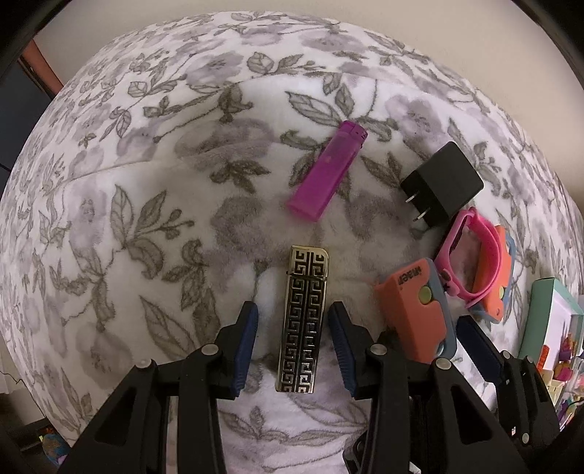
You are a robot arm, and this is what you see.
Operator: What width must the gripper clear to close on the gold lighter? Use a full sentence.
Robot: The gold lighter is approximately 0.020 m in width.
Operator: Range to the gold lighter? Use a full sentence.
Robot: The gold lighter sits 0.110 m from the camera.
